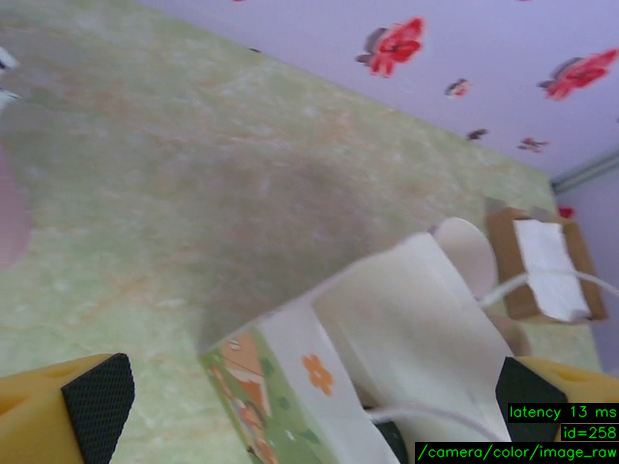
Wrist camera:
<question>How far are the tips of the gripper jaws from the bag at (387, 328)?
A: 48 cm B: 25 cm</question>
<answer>B</answer>
